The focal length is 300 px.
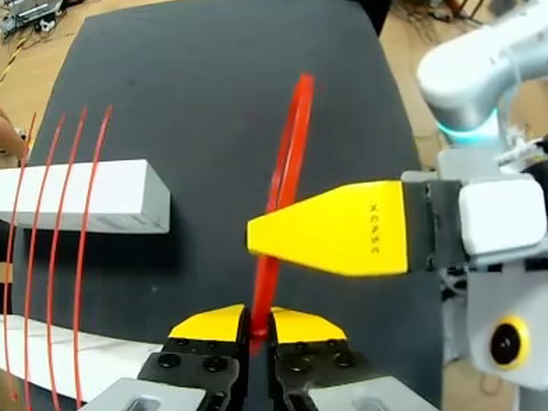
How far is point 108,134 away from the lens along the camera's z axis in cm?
42.7

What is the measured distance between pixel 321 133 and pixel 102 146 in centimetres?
35.8

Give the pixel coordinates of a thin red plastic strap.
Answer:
(290, 151)

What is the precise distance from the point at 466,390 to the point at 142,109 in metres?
1.677

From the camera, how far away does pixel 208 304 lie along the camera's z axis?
1.211 ft

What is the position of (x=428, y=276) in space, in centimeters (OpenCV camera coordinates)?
(23.5, 11.2, 39.8)

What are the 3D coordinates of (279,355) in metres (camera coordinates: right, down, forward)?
(0.002, 0.041, 0.073)

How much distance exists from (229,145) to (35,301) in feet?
1.340

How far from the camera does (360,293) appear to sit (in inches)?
15.20

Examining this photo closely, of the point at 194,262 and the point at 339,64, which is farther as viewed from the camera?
the point at 339,64

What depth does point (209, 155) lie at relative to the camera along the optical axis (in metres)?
0.428

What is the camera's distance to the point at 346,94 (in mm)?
479

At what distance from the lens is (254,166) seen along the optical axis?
427 millimetres

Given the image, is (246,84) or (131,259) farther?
(246,84)

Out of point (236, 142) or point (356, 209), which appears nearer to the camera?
point (356, 209)

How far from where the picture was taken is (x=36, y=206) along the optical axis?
0.893 ft

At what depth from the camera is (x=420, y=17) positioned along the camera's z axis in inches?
66.78

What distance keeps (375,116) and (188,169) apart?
0.321 m
